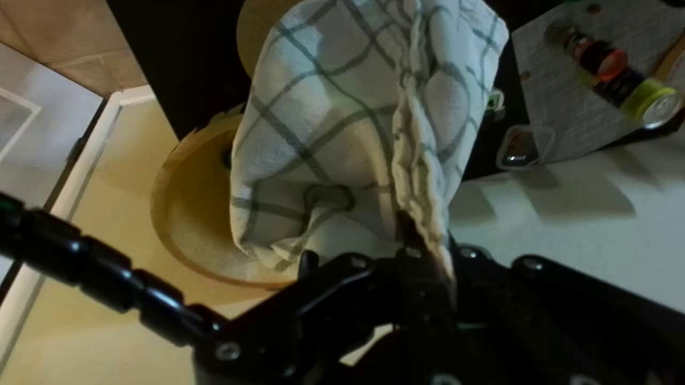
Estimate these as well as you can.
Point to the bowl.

(x=188, y=230)

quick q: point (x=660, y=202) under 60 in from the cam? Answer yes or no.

Yes

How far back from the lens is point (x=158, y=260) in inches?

27.9 in

